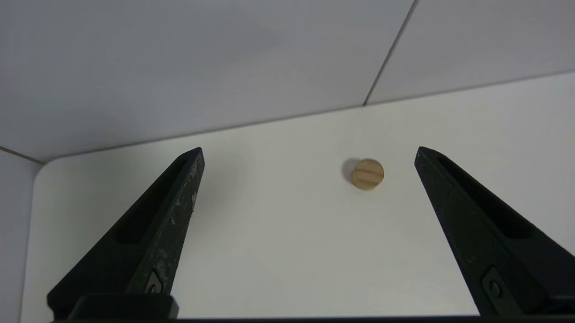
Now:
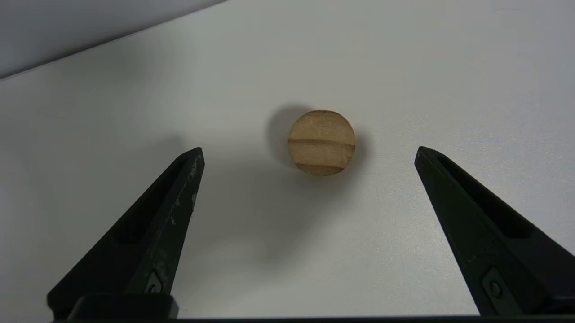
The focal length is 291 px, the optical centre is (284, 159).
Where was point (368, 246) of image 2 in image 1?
[386, 232]
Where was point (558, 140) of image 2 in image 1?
hidden
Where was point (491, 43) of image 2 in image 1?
[447, 144]
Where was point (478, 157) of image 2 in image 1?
hidden
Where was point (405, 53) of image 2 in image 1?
[407, 143]
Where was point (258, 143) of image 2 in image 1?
[335, 174]
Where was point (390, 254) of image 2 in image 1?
[398, 238]
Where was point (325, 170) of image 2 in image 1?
[369, 185]
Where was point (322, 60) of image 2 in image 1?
[368, 141]
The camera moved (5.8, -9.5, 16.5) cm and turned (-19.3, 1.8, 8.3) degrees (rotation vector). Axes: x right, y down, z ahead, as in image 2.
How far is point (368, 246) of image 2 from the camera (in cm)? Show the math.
Match in image 1: (386, 232)
Lens distortion: small
Without the rotation = (386, 232) rotated by (19.3, -1.8, -8.3) degrees = (376, 118)
Disparity in y = 118 − 246 = -128 px
Pixels from centre = 118 − 159 = -41 px
Depth = (focal length × move down − pixels from centre × move ahead) ÷ disparity = (291 × (-9.5) − (-41) × 16.5) ÷ (-128) = (-2764.5 − (-676.5)) ÷ (-128) = -2088 ÷ (-128) = 16.3 cm
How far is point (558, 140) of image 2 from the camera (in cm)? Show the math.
Match in image 1: hidden, so can't triangulate
Depth ≈ 16.3 cm
